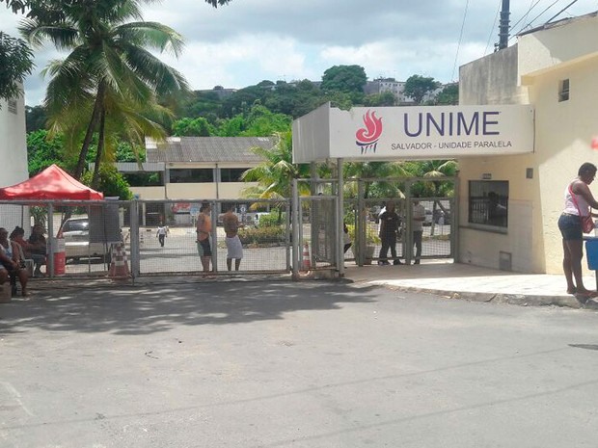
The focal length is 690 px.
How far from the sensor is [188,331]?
936 cm

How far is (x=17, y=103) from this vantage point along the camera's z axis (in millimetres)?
20609

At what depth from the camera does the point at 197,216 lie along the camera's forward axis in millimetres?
15312

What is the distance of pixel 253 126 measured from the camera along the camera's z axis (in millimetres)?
72375

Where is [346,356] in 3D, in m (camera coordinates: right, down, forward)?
(0.54, 1.50, 7.72)

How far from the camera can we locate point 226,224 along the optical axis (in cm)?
1517

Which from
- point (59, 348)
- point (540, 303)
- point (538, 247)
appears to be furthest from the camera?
point (538, 247)

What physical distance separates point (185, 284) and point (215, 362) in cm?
706

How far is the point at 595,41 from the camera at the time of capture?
12148mm

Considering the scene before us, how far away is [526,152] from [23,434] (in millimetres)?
11943

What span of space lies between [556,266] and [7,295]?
1048cm

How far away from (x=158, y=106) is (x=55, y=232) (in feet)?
35.4

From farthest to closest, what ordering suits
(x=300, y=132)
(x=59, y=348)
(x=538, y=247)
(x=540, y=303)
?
(x=300, y=132) → (x=538, y=247) → (x=540, y=303) → (x=59, y=348)

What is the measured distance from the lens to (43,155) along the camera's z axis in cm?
5266

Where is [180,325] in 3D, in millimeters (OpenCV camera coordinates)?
(-1706, 1462, 9898)

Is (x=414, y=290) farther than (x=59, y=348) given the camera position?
Yes

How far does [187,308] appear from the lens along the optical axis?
449 inches

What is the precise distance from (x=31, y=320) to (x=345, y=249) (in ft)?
25.9

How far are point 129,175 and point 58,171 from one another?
37.0 meters

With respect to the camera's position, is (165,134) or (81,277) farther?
(165,134)

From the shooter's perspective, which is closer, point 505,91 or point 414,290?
point 414,290

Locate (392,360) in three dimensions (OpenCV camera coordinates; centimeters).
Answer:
(102, 150, 751)

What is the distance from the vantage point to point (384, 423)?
5.44 metres
